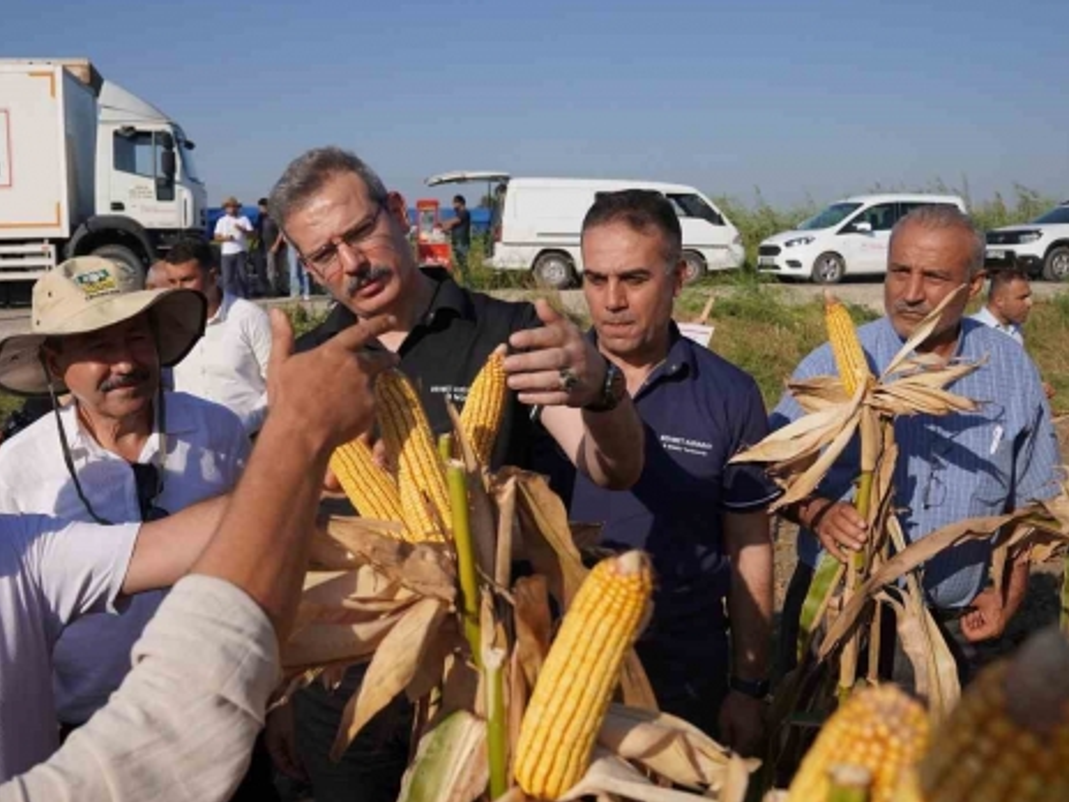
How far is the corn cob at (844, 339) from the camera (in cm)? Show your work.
Endpoints: (827, 295), (856, 393)
Physical size ≈ 29.0 cm
Size in pixels = √((856 − 827)² + (393 − 295)²) = 102 px
Focal length ≈ 1000 px
Depth = focal length × physical size / size in pixels = 1000 × 29.0 / 102 = 284.3 cm
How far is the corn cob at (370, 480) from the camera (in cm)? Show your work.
Endpoints: (347, 442), (399, 524)
Physical size ≈ 16.6 cm
Size in pixels = √((399 − 347)² + (524 − 442)²) = 97 px
Depth = focal length × physical size / size in pixels = 1000 × 16.6 / 97 = 171.1 cm
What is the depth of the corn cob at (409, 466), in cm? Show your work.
Endpoints: (392, 369), (434, 543)
Physical size ≈ 28.9 cm
Size in pixels = √((434 − 392)² + (543 − 369)²) = 179 px
Depth = focal length × physical size / size in pixels = 1000 × 28.9 / 179 = 161.5 cm
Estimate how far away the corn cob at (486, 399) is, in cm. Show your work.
Endpoints: (503, 349), (473, 453)
Physical size ≈ 19.6 cm
Size in pixels = √((503 − 473)² + (453 − 349)²) = 108 px
Depth = focal length × physical size / size in pixels = 1000 × 19.6 / 108 = 181.5 cm
